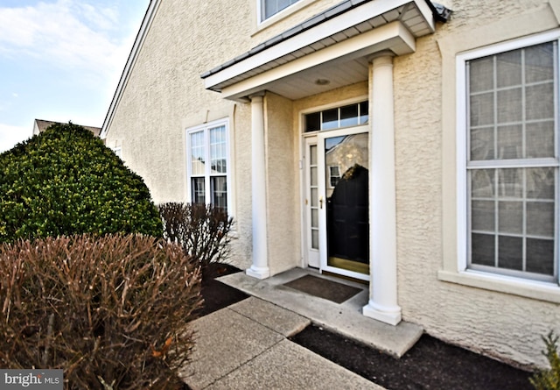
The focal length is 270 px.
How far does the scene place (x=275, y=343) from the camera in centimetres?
315

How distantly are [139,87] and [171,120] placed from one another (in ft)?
8.92

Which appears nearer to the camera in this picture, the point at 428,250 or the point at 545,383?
the point at 545,383

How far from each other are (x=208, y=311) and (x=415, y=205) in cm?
321

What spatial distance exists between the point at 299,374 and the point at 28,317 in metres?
2.22

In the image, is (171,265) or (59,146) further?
(59,146)

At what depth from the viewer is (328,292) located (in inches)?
177

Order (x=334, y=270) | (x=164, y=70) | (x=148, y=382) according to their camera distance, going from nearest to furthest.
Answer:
1. (x=148, y=382)
2. (x=334, y=270)
3. (x=164, y=70)

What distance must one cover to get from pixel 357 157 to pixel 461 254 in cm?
226

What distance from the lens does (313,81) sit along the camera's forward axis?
14.8 feet

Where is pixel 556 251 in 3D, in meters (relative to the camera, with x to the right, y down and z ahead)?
(2.73, 0.55, 2.71)

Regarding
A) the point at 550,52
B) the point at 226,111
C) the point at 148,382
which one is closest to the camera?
the point at 148,382

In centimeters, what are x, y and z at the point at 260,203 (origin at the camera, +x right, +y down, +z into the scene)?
(-38, 17, 523)

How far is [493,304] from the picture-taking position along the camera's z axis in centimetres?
296

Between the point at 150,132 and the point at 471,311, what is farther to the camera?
the point at 150,132

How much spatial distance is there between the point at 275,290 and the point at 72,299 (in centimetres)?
339

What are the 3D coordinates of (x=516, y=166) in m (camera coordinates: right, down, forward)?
(2.49, -0.30, 2.88)

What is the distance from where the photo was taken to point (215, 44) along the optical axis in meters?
6.35

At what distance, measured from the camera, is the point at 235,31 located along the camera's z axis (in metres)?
5.87

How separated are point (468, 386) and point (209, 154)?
20.1 ft

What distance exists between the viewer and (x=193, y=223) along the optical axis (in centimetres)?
505

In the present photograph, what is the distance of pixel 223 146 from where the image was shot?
6.39 meters

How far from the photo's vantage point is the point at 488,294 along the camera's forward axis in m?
2.99
